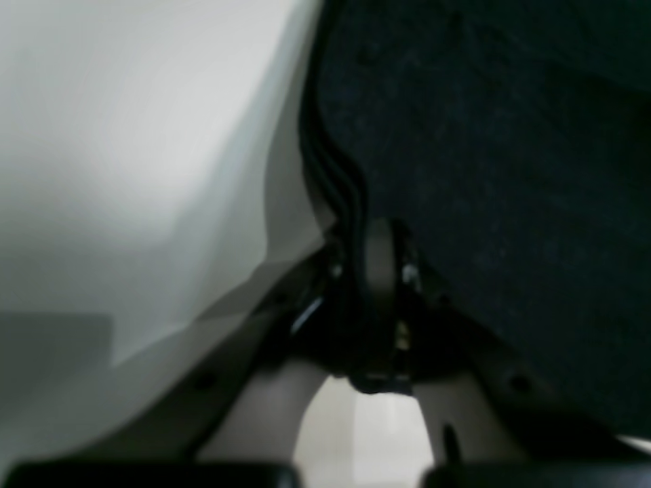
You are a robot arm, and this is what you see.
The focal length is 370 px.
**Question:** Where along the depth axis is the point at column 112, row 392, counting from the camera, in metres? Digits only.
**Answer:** 0.108

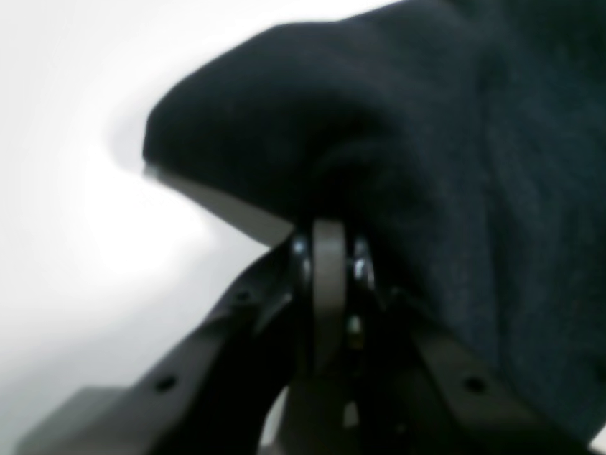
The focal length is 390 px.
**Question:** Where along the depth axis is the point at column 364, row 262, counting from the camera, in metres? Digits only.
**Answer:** 0.096

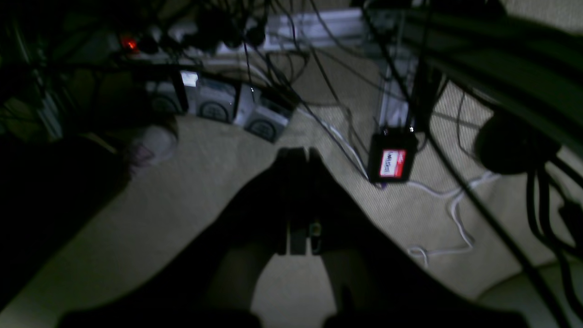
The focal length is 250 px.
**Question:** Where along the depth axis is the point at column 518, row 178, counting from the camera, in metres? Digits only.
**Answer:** 0.726

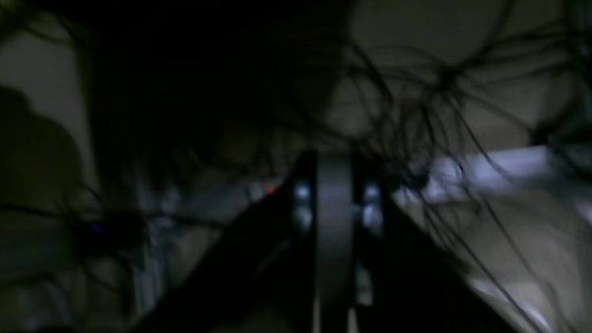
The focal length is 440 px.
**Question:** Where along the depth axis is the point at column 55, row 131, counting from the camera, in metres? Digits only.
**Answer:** 0.837

